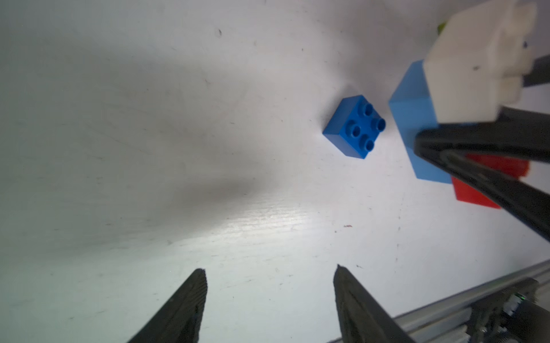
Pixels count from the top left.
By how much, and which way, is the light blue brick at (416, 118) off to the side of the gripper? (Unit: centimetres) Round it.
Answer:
8 centimetres to the right
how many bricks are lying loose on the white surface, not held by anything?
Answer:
Just one
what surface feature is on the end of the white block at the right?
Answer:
It has rounded bumps sticking out of it.
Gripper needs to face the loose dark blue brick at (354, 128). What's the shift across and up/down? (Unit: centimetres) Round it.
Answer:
6 centimetres to the right; 5 centimetres up
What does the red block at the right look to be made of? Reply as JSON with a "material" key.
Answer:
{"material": "plastic"}
